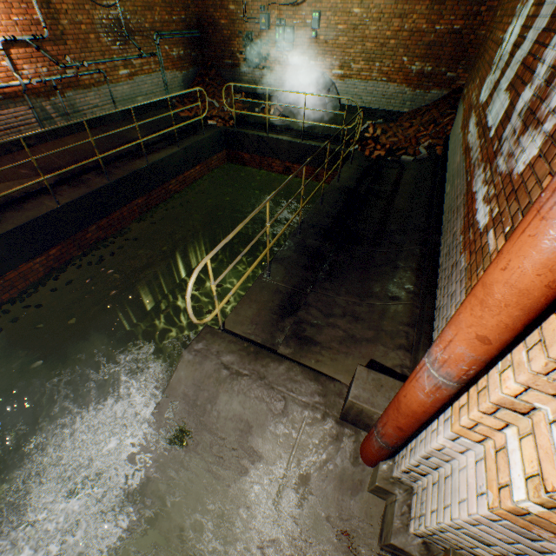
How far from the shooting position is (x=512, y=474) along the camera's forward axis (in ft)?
3.85

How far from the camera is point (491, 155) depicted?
2.87m

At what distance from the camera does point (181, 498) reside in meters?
2.40

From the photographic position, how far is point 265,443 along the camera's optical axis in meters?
2.59

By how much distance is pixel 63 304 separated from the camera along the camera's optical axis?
6.51 metres

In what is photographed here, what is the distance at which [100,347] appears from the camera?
7.88 m

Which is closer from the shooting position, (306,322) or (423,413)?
(423,413)

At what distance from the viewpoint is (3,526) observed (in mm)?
5723

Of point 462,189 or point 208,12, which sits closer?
point 462,189

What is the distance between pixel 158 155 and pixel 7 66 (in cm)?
329

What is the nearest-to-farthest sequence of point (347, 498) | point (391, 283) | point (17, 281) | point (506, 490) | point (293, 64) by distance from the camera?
point (506, 490), point (347, 498), point (391, 283), point (17, 281), point (293, 64)

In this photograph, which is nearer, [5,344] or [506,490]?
[506,490]

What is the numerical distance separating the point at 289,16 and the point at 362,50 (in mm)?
2595

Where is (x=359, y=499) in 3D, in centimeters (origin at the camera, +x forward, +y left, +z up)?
(232, -68, -185)

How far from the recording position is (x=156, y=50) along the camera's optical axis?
352 inches

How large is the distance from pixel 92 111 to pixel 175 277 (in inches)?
211

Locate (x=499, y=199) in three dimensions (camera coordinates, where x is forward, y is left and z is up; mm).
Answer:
(2229, -1772, 630)

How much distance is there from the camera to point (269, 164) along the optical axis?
388 inches

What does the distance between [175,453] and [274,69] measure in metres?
11.7

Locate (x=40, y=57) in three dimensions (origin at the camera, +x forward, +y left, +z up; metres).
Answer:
(6.48, 5.54, 5.13)

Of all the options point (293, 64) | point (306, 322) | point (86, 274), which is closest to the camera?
point (306, 322)

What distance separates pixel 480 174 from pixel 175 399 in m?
4.05

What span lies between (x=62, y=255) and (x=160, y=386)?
4376mm
